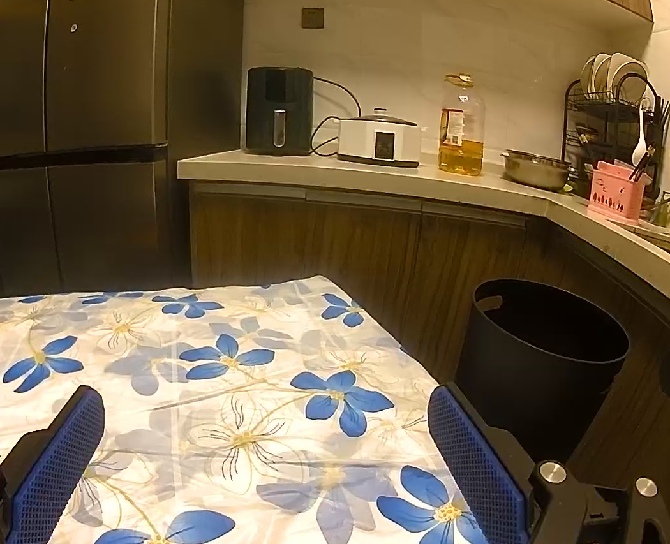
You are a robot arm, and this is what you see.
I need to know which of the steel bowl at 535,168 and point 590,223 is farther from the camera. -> The steel bowl at 535,168 is deeper.
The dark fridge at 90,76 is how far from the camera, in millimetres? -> It's about 747 mm away.
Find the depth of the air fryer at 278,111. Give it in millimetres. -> The camera is 1146 mm from the air fryer at 278,111.
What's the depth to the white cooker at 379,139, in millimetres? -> Approximately 1116 mm.
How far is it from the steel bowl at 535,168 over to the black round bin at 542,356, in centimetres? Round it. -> 106 cm
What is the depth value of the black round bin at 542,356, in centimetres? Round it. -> Maybe 35 cm.
